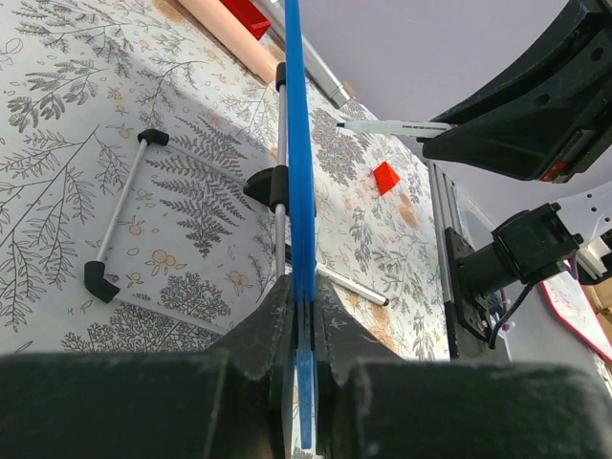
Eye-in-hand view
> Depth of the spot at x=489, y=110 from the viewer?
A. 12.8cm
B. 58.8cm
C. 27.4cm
C.
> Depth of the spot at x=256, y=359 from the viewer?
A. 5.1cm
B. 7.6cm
B.
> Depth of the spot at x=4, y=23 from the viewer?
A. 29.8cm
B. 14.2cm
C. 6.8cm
A.
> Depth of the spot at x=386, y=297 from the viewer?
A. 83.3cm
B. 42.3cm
B.
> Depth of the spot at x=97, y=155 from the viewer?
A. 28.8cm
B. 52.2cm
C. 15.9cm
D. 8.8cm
A.
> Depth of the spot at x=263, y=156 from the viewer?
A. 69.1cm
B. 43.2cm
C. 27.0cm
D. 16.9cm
B.
